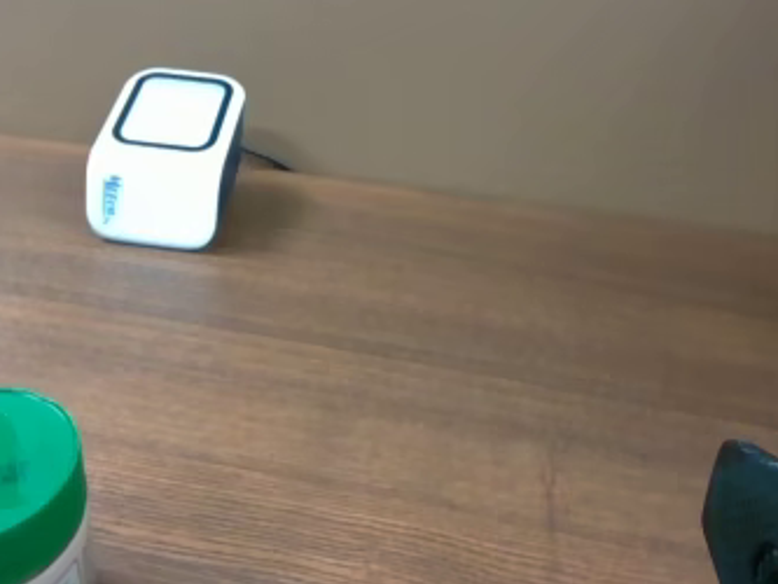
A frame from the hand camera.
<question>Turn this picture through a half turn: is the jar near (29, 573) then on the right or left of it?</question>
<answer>Right</answer>
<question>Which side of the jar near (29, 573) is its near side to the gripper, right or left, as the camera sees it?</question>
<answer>Right</answer>
